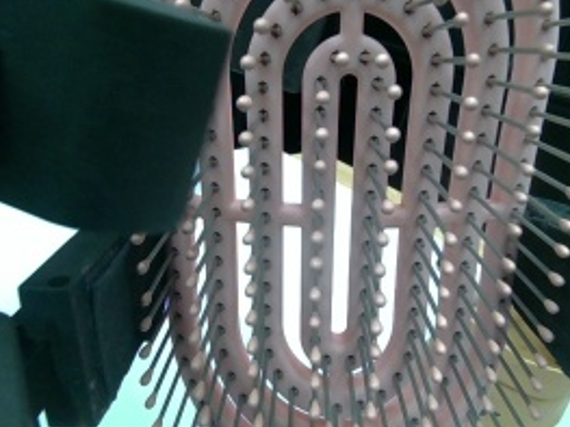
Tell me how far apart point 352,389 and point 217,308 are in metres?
0.030

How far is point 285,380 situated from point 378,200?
4.0 cm

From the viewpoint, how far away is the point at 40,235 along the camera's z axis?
14.98 inches

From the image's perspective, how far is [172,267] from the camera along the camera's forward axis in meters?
0.085

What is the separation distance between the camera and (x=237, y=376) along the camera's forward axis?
91mm

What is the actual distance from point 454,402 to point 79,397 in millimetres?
64

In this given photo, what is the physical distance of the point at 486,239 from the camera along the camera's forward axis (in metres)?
0.082

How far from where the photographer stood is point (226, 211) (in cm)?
8.2

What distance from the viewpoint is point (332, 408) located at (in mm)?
89

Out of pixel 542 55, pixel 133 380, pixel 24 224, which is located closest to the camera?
pixel 542 55

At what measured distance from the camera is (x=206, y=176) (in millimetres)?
81

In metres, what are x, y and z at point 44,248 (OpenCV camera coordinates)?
(-0.184, 0.027, 0.366)

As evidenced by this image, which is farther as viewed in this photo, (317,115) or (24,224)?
(24,224)

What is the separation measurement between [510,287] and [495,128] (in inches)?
1.13

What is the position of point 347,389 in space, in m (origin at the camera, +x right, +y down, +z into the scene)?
(0.012, 0.034, 0.090)

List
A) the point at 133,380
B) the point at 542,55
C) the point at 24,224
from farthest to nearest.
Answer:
the point at 24,224 > the point at 133,380 > the point at 542,55

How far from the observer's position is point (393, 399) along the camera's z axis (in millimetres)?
89

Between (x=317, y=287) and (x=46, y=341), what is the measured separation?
44 mm

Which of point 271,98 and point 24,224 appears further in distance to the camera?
point 24,224

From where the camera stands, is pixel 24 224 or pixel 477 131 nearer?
pixel 477 131

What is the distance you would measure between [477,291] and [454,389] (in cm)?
1.9

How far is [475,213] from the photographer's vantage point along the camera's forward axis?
0.082 metres

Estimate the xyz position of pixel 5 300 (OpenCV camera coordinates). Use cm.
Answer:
(-18.3, 5.7, 31.3)
